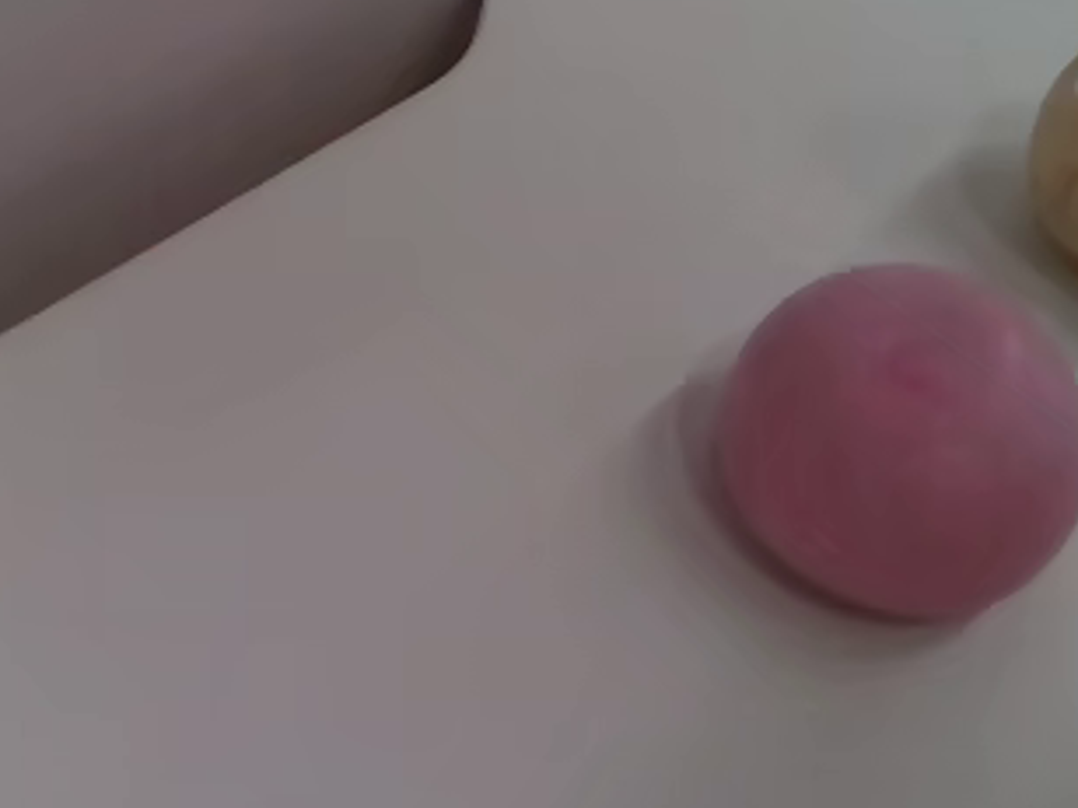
What's the grasp width for the small solid pink dome @ (904, 438)?
Answer: Approximately 2.5 inches.
